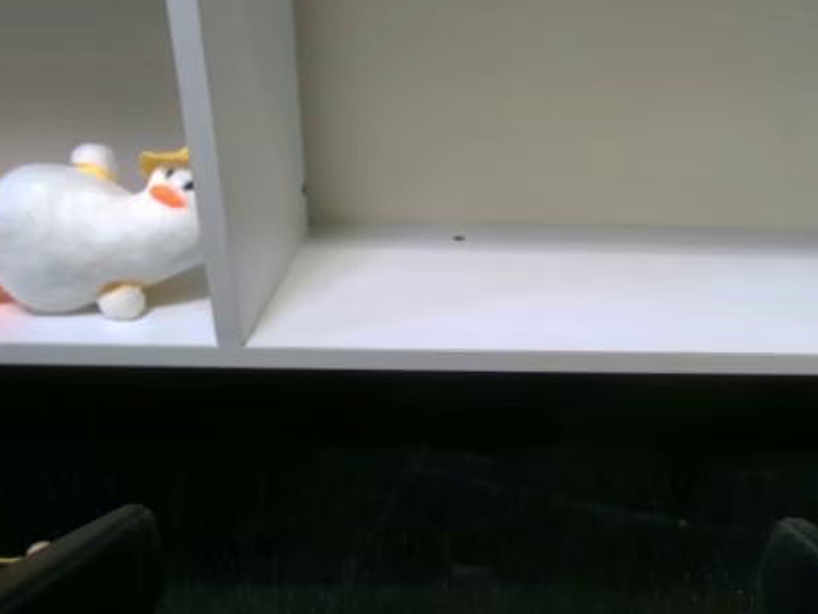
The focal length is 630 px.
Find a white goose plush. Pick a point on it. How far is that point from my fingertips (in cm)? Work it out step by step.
Where the fingertips would meet: pixel (464, 523), depth ≈ 9.9 cm
White goose plush: pixel (87, 239), depth ≈ 32.2 cm
Forward = object depth - fingertip depth = 32.2 - 9.9 = 22.3 cm
Right of the fingertips ≈ -19.3 cm
Down from the fingertips ≈ -7.7 cm
Distance = √(forward² + right² + down²) = √(22.3² + (-19.3)² + (-7.7)²) = 30.5 cm
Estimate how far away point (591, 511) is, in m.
0.350
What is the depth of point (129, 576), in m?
0.087
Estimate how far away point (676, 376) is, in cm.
47.3
